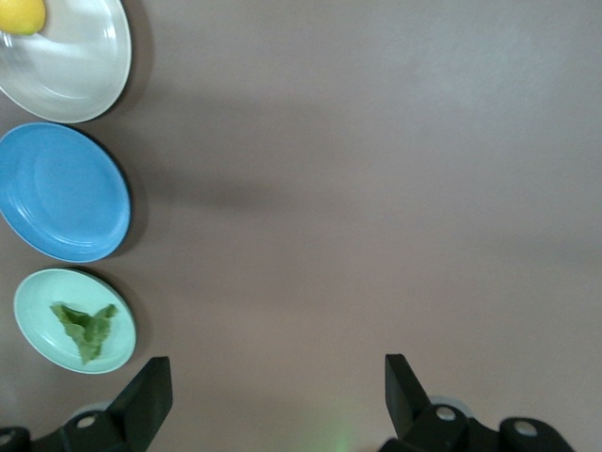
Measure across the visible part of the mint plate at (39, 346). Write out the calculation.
Actual span ≈ 20.0 cm
Edge pixels: (16, 290), (134, 350)
Span in pixels = sqrt((134 - 16)^2 + (350 - 290)^2) = 132 px
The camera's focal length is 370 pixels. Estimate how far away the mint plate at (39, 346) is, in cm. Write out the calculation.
Distance from the camera = focal length * actual span / span in pixels = 370 * 20.0 / 132 = 56.1 cm
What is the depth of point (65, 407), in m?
0.680
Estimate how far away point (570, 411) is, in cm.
55.3
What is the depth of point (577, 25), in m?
0.378
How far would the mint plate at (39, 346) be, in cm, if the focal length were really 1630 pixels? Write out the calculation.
Distance from the camera = focal length * actual span / span in pixels = 1630 * 20.0 / 132 = 247.0 cm
